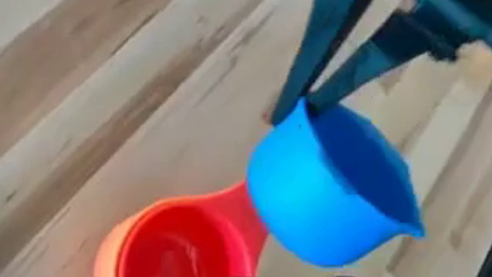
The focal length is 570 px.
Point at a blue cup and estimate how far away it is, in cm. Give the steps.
Location: (328, 181)
Opposite edges: (299, 103), (358, 259)
Size in the image = √((358 - 299)² + (259 - 103)²) = 167 px
Actual size ≈ 7.2 cm
Depth = focal length × actual size / size in the image = 570 × 7.2 / 167 = 24.6 cm
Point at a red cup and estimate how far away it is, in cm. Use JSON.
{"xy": [184, 246], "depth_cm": 34.5}
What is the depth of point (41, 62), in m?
0.339
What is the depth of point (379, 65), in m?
0.232
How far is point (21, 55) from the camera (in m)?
0.334
